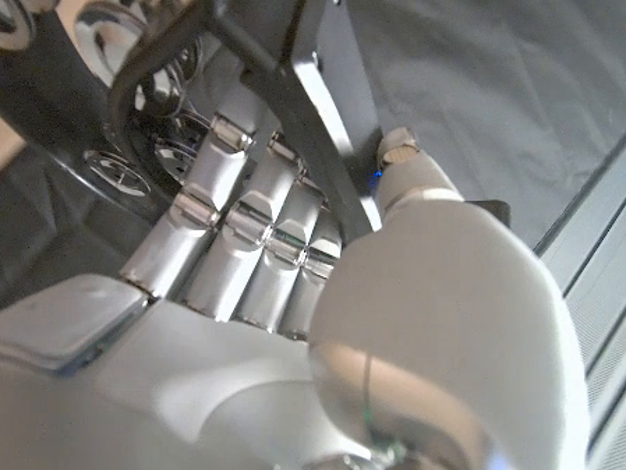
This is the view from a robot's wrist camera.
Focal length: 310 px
In the real scene, the surface at (593, 345) and the surface at (554, 117) are separated by 91 cm, point to point.
The scene depth at the surface at (550, 106) is 74 cm.
Between the surface at (580, 109) and the surface at (416, 106), the one lying at greater depth is the surface at (580, 109).
In this image, the depth of the surface at (593, 345) is roughly 121 cm.
Relative to the surface at (579, 23), the surface at (612, 241) is further back by 56 cm.
The camera is separated from the surface at (554, 117) by 75 cm.
